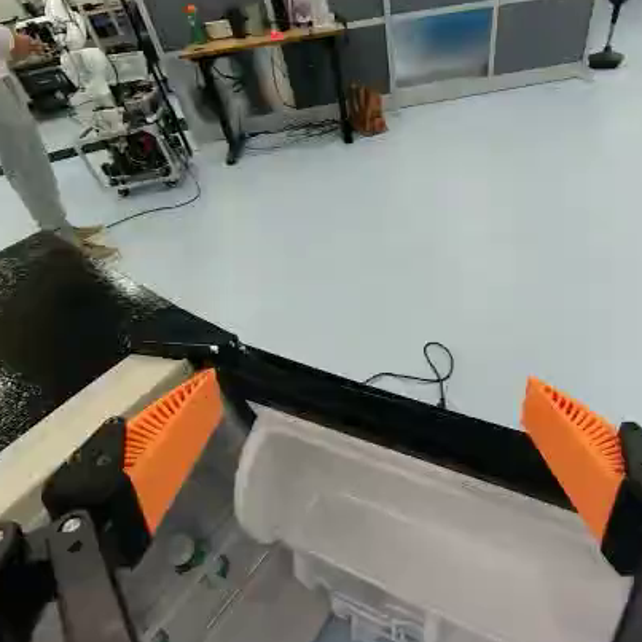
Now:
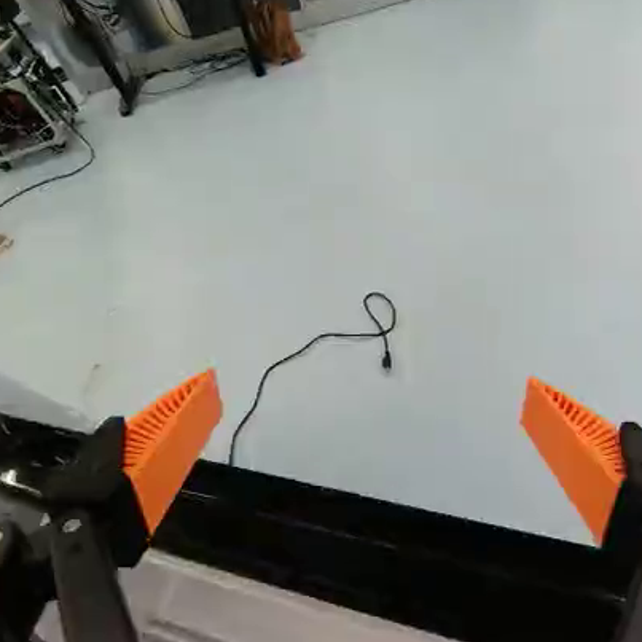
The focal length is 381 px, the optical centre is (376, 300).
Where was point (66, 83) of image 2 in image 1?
[186, 132]
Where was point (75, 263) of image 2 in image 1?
[171, 280]
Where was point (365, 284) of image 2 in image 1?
[426, 332]
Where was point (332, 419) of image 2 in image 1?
hidden
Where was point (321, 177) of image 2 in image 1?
[394, 233]
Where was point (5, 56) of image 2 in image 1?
[146, 105]
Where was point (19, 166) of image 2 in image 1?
[136, 194]
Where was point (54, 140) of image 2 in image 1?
[169, 177]
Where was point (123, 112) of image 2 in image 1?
[229, 161]
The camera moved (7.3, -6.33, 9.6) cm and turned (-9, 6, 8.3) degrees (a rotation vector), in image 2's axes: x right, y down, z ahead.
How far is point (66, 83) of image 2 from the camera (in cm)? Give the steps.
Same point in image 1: (186, 132)
Lens distortion: too large to triangulate
Depth ≈ 265.2 cm
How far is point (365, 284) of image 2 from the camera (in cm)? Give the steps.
Same point in image 1: (426, 332)
Lens distortion: small
Without the rotation = (426, 332) rotated by (9, -6, -8.3) degrees = (386, 268)
Disparity in x = 386 − 365 = 21 px
Pixels from centre = 386 − 376 = 10 px
Depth = (focal length × move right − pixels from centre × move ahead) / disparity = (381 × 7.3 − 10 × 9.6) / 21 = (2781.3 − 96) / 21 = 2685.3 / 21 = 127.9 cm
